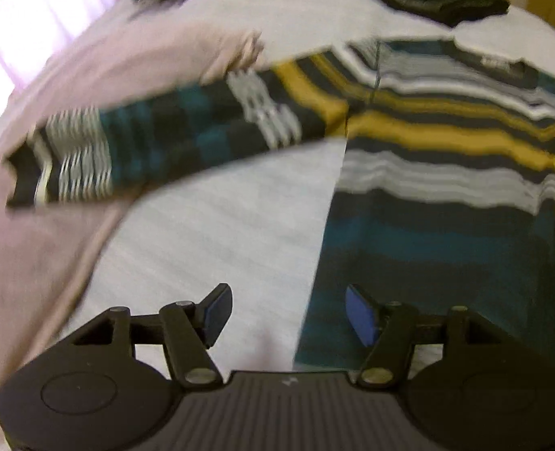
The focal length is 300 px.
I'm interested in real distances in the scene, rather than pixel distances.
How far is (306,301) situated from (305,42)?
0.403 meters

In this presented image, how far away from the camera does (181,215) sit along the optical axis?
11.66 inches

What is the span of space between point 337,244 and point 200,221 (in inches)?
5.26

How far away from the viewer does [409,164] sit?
10.91 inches

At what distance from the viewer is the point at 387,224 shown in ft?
0.824

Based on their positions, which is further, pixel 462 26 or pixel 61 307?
pixel 462 26

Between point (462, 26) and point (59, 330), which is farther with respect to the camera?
point (462, 26)

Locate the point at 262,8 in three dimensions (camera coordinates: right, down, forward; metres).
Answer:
(-0.037, -0.443, 0.499)

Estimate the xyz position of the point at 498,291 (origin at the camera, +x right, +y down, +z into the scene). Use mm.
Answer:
(184, 55, 198)

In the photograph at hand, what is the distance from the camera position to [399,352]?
69 millimetres

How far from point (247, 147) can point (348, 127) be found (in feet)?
0.375

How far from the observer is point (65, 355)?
0.061m

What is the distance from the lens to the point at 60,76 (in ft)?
1.244

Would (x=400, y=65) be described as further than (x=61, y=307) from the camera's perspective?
Yes

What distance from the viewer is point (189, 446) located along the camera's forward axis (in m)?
0.042

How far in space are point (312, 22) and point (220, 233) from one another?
426mm

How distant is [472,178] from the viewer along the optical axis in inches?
10.11
